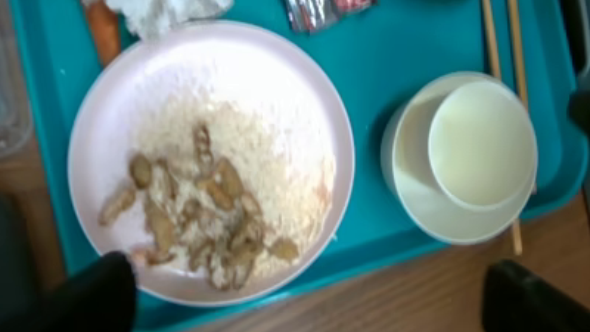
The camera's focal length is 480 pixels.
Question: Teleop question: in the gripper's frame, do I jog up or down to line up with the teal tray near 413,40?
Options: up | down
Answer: down

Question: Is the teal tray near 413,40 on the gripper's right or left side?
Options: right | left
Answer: right

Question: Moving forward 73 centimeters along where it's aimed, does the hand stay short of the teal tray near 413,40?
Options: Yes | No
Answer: No

